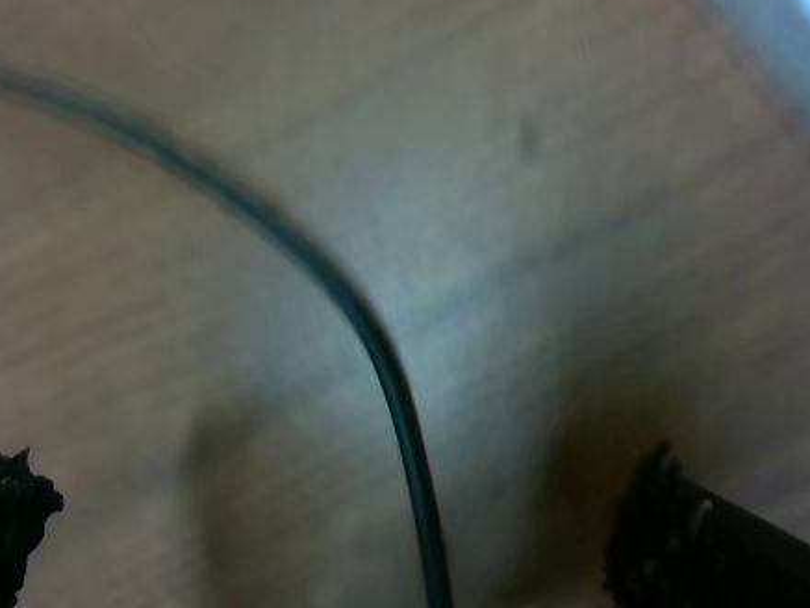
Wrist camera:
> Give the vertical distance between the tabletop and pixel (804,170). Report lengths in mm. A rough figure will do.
0 mm
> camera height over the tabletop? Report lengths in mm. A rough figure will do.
134 mm
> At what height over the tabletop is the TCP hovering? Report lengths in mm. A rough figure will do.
39 mm
